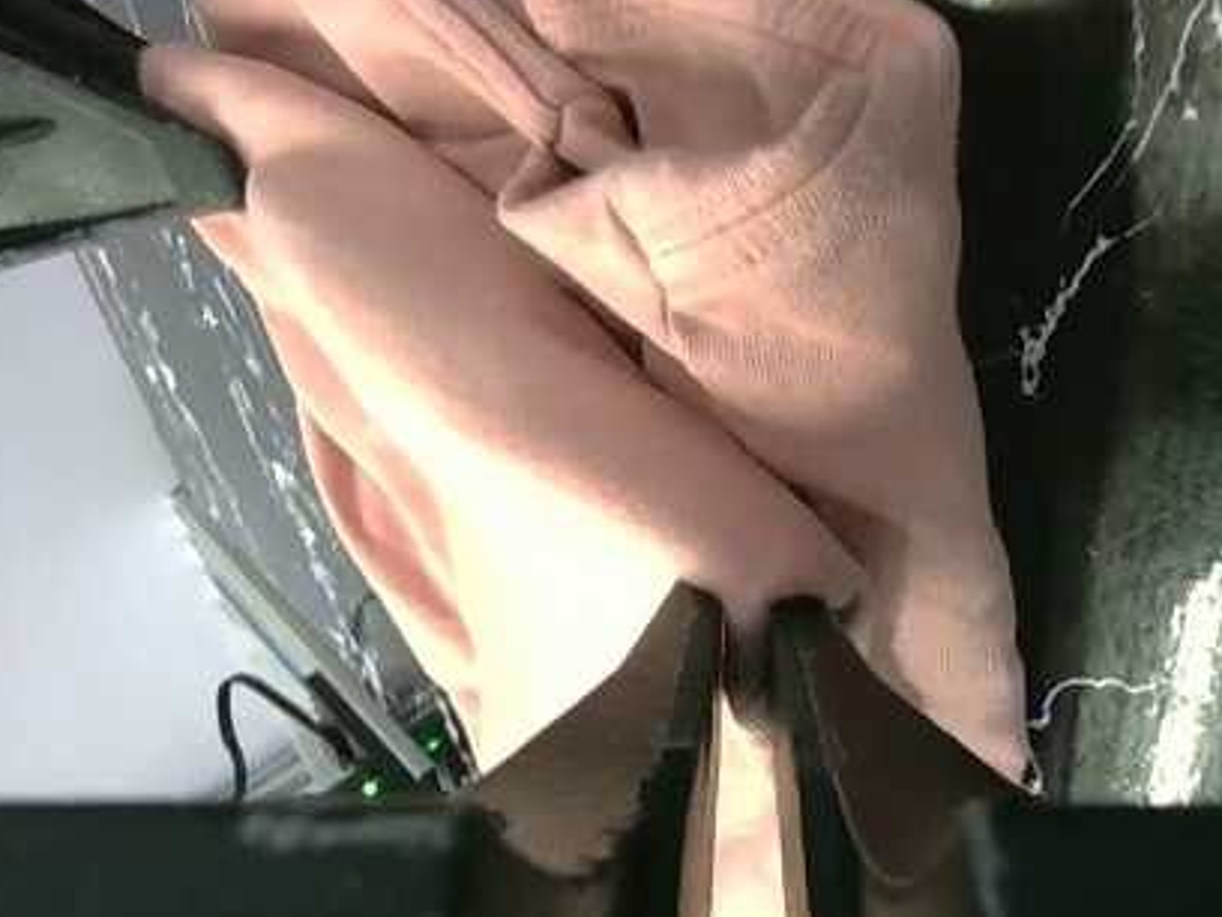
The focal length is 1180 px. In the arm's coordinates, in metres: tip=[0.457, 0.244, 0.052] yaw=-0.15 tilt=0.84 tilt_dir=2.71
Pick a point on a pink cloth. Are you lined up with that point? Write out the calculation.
Pink cloth: at (597, 235)
Spot straight below the gripper: (953, 455)
Error right in the picture ~ -0.027 m
Error up in the picture ~ 0.040 m
Picture right, in the arm's axes = (cos(yaw), sin(yaw)) = (cos(-0.15), sin(-0.15)) = (0.989, -0.149)
Picture up, in the arm's axes = (-sin(yaw), cos(yaw)) = (0.149, 0.989)
Move = error right * picture right + error up * picture up = -0.027 * (0.989, -0.149) + 0.040 * (0.149, 0.989) = (-0.021, 0.044) m
New position = tip + move = (0.457, 0.244) + (-0.021, 0.044) = (0.436, 0.288) m
Length of the move = sqrt((-0.021)**2 + 0.044**2) = 0.049 m
Lined up (within 0.02 m)? 0.049 >= 0.02, so no
